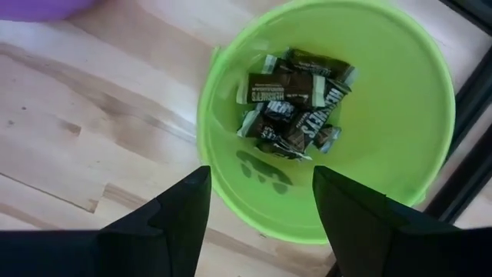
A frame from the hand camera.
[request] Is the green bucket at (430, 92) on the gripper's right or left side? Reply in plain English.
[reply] Horizontally, the green bucket at (430, 92) is offset from the gripper to the right.
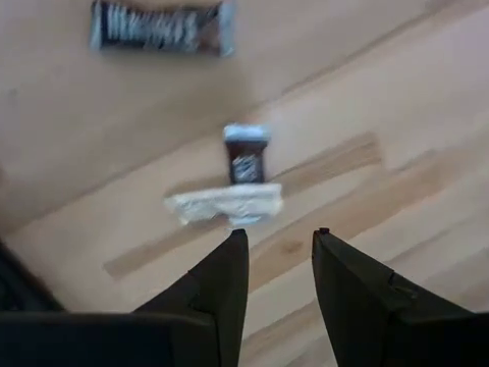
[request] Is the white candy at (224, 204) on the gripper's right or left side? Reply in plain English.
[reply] Horizontally, the white candy at (224, 204) is offset from the gripper to the left.
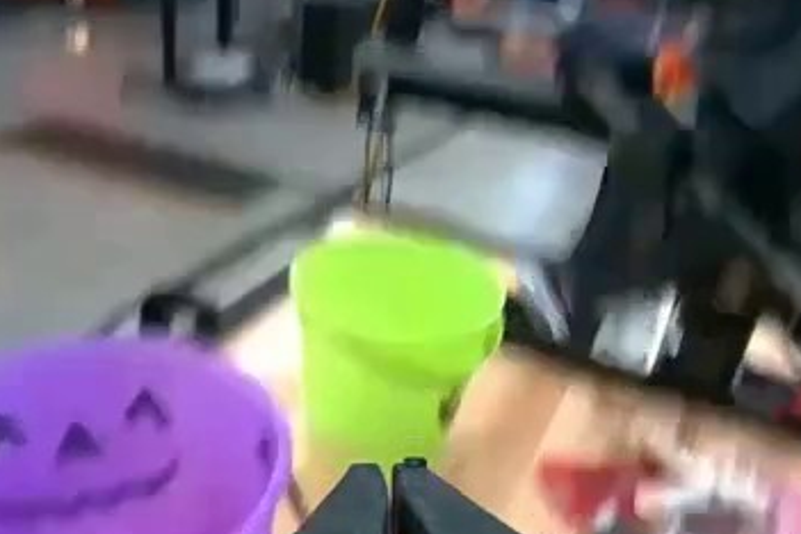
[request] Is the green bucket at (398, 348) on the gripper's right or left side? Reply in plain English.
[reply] Horizontally, the green bucket at (398, 348) is offset from the gripper to the right.
